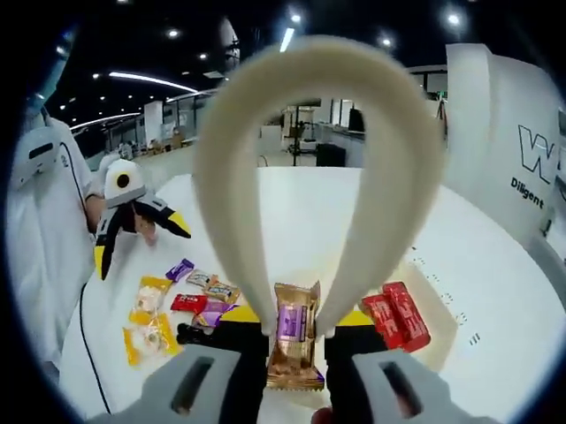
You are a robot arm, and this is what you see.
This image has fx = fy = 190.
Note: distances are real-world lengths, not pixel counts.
The segment joining the spot at pixel x=179, y=139 and the spot at pixel x=341, y=130 has a length of 5.03 m.
Relative to the camera, the spot at pixel x=439, y=276 sits at a depth of 0.22 m.
Measured from the camera, the spot at pixel x=144, y=153 is 4.39 m away.
Between the spot at pixel x=134, y=199 and the spot at pixel x=272, y=218, the one that comes first in depth is the spot at pixel x=134, y=199.
The spot at pixel x=179, y=139 has a depth from the camera of 4.76 m.
The 3D distance between the spot at pixel x=144, y=153 and the spot at pixel x=285, y=198 comes to 6.63 m.
In this photo, of the spot at pixel x=285, y=198 and the spot at pixel x=341, y=130, the more distant one is the spot at pixel x=341, y=130.
